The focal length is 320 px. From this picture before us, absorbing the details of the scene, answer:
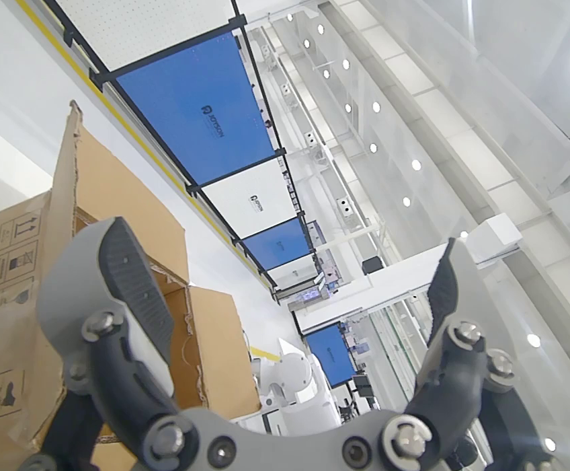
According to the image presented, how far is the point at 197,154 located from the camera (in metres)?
3.096

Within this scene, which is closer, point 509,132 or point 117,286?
point 117,286

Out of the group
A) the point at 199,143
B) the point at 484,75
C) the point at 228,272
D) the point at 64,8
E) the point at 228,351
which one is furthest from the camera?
the point at 484,75

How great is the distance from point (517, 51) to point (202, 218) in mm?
4815

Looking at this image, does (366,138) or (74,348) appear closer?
(74,348)

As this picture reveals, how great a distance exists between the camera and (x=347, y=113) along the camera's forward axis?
7301 millimetres

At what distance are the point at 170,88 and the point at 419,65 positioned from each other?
206.04 inches

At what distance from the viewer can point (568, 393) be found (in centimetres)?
454.0

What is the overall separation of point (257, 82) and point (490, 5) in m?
4.008

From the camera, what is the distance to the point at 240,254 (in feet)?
15.207

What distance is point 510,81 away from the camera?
175.89 inches

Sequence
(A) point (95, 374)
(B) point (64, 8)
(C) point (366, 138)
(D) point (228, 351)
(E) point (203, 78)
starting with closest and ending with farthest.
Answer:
(A) point (95, 374), (D) point (228, 351), (B) point (64, 8), (E) point (203, 78), (C) point (366, 138)

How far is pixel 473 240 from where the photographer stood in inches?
193.42

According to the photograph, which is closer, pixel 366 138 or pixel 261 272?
pixel 261 272

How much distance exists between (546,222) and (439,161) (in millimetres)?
1919

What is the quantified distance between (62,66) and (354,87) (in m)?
6.311

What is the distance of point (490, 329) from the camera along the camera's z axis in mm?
87

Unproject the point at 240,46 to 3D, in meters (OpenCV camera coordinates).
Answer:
(-0.334, -1.415, 2.335)

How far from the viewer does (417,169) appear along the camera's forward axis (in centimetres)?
619.9

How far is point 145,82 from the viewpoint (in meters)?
2.376

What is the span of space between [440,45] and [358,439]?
6.727 m

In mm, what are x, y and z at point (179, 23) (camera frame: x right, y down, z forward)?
(-712, -1427, 2091)

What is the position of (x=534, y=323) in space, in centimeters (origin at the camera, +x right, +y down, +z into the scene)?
(395.9, 141.4, 493.4)
